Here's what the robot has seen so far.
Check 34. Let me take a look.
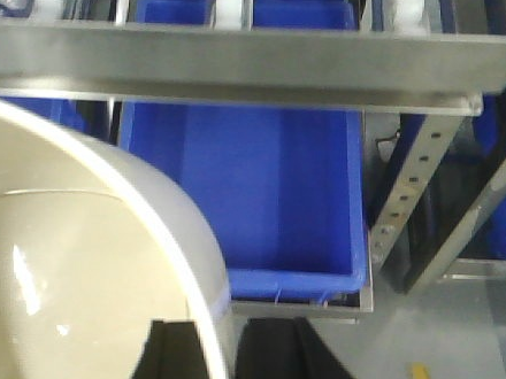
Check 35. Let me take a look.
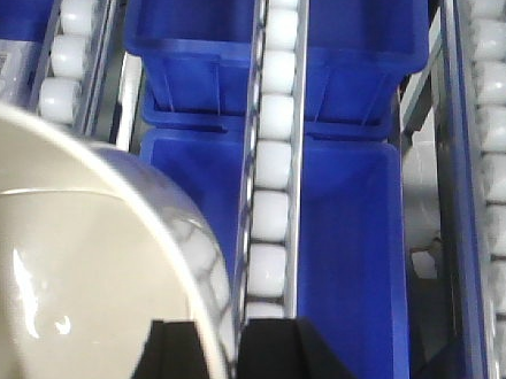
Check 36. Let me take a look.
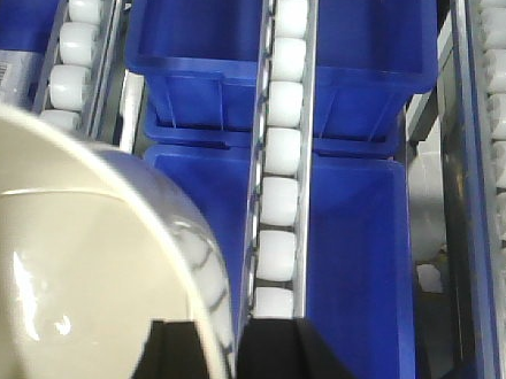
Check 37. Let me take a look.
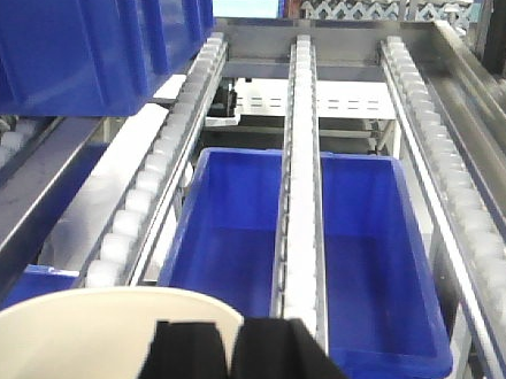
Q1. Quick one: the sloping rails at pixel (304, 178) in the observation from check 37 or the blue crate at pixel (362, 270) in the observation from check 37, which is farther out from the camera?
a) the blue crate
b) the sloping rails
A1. a)

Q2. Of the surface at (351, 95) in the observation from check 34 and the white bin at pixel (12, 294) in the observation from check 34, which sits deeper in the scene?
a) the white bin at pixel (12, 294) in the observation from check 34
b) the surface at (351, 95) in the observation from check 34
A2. b)

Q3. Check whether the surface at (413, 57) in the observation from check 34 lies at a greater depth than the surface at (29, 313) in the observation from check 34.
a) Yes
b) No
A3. a)

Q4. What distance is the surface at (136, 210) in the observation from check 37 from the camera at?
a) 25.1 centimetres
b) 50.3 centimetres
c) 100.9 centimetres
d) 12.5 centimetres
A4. b)

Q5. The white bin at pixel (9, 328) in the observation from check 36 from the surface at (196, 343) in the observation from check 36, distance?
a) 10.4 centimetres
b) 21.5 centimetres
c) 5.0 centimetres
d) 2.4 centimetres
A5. a)

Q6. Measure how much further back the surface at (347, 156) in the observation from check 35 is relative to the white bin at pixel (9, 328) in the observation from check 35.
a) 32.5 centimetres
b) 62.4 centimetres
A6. b)

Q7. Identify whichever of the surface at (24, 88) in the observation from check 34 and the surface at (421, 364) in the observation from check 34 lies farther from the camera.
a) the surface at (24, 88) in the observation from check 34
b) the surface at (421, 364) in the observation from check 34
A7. b)

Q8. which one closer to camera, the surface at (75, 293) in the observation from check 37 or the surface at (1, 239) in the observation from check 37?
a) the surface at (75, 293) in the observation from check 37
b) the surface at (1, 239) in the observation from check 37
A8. a)

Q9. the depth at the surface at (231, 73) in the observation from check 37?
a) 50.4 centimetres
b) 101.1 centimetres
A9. b)

